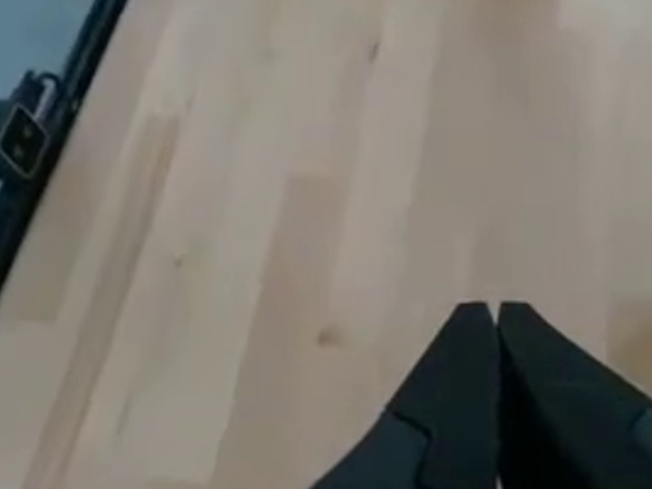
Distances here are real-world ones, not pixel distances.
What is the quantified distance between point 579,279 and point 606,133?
12.5cm

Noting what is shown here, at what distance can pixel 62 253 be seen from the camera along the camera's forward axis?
0.597 meters

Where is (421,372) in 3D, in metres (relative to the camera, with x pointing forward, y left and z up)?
(0.080, -0.010, -0.013)

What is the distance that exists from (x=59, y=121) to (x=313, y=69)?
0.207m

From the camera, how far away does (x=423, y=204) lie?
1.857 feet

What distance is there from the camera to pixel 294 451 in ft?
1.632

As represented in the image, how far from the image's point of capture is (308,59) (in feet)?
2.131

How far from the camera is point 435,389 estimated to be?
7.7 centimetres

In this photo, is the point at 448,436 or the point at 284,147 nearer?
the point at 448,436

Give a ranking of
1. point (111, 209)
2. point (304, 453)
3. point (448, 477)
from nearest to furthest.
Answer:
1. point (448, 477)
2. point (304, 453)
3. point (111, 209)

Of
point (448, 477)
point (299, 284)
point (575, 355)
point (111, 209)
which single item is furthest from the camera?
point (111, 209)

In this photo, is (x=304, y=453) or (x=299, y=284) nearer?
(x=304, y=453)

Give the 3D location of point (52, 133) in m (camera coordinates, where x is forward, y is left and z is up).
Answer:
(0.641, 0.212, 0.088)

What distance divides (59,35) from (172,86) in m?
1.328

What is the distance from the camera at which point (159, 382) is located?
535mm

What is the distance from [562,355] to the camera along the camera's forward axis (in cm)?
8.4

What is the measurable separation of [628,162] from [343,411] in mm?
271

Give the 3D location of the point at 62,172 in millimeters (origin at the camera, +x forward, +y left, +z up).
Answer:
(634, 202, 57)

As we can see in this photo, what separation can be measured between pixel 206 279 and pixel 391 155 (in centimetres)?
16.3

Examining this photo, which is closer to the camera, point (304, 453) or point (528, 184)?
point (304, 453)

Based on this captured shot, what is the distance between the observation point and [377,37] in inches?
25.57

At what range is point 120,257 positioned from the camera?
0.587m

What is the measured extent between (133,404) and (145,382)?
0.016m
